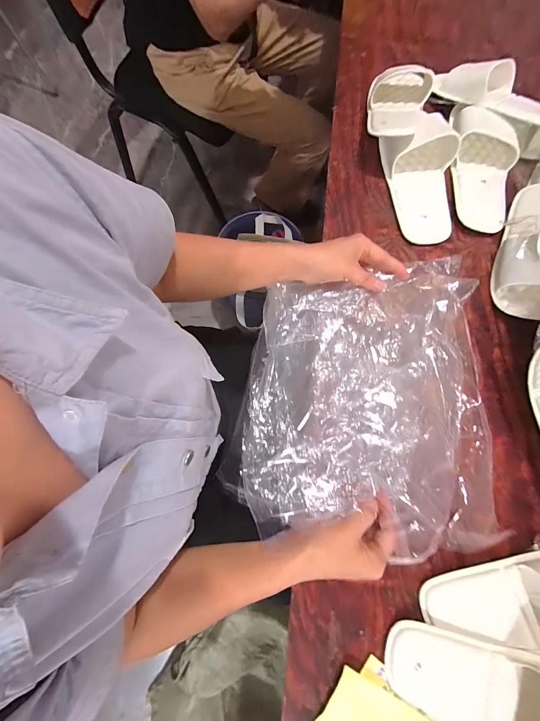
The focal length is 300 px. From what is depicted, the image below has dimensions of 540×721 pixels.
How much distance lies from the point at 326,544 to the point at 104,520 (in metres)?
0.229

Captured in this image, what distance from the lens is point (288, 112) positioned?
814 mm

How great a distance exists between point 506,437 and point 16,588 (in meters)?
0.551

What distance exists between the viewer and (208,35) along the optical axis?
0.711m

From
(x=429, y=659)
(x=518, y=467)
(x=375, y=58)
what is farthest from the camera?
(x=375, y=58)

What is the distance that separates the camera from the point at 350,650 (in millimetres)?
371

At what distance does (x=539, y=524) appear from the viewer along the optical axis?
405 millimetres

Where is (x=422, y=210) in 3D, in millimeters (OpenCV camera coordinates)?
(256, -252, 502)

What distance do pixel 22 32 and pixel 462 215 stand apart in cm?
229.3

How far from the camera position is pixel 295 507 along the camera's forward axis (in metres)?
0.376

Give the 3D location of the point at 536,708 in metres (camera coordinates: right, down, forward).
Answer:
(0.282, 0.368, 0.316)

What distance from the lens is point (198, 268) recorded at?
415 millimetres

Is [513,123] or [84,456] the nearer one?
[84,456]

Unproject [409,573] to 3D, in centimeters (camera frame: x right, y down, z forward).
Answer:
(18.5, 28.4, 39.7)

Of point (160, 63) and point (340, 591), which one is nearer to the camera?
point (340, 591)

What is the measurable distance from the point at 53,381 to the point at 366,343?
387mm

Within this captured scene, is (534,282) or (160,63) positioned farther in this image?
(160,63)

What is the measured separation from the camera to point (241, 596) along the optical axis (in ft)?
1.087

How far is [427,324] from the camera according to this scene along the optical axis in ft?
1.341

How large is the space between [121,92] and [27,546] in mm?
1263

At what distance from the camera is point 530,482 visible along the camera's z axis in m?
0.424

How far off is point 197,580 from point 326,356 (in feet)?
1.072

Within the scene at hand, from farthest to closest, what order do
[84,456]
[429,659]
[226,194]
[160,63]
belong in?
1. [226,194]
2. [160,63]
3. [429,659]
4. [84,456]
